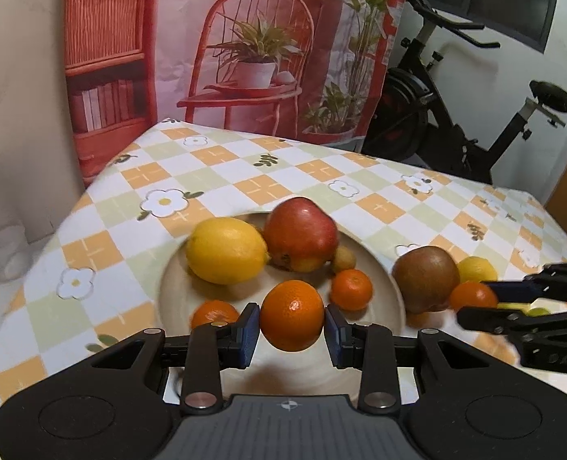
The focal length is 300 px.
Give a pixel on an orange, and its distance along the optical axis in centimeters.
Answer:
[292, 316], 13.4 centimeters

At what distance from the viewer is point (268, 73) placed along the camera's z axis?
830mm

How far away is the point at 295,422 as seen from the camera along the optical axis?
0.053m

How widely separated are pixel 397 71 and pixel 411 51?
0.127 meters

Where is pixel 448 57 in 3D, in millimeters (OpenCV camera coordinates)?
(861, -920, 1239)

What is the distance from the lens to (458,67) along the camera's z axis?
1.221 m

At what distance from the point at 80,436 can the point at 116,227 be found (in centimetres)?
28.1

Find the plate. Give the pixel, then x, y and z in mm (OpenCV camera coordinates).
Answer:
[174, 285], at (-85, 43, 224)

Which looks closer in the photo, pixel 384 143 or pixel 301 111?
pixel 301 111

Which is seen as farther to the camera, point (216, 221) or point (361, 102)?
point (361, 102)

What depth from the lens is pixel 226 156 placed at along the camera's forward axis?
43.2 cm

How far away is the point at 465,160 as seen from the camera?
115.4 centimetres

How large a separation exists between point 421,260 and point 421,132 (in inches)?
50.05

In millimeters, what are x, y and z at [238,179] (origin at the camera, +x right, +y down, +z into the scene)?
(-58, -66, 385)

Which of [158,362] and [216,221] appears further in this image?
[216,221]

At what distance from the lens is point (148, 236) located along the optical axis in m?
0.281

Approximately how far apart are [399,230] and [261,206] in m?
0.170

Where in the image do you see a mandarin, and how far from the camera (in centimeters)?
(472,295), 19.4 centimeters

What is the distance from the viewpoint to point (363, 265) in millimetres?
274

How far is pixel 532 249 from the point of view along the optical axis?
0.384 m
